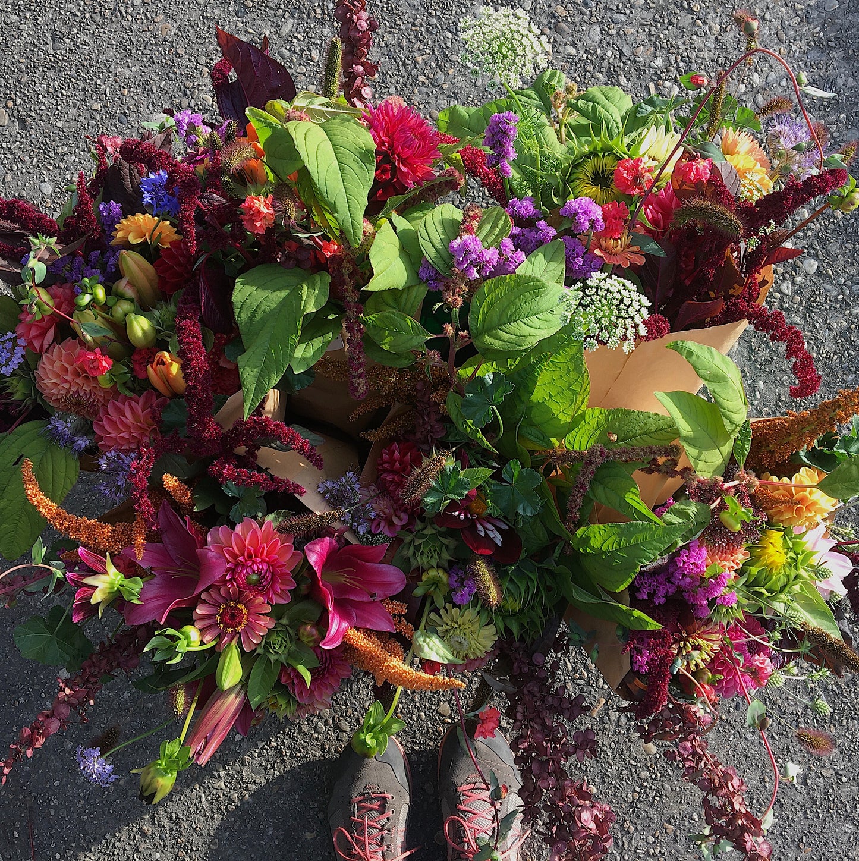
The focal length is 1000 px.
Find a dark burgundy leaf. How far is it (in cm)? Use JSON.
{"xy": [251, 78], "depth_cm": 92.1}
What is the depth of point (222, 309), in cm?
90.8
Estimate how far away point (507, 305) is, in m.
0.851
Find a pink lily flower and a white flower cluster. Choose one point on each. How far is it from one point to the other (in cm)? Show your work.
Pink lily flower: at (175, 570), depth ≈ 90.8 cm
White flower cluster: at (503, 46), depth ≈ 98.4 cm
Difference across the image ≈ 58.8 cm
Depth difference = 98.4 − 90.8 = 7.6 cm
Distance = √(difference across the image² + depth difference²) = √(58.8² + 7.6²) = 59.3 cm
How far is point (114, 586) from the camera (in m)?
0.851
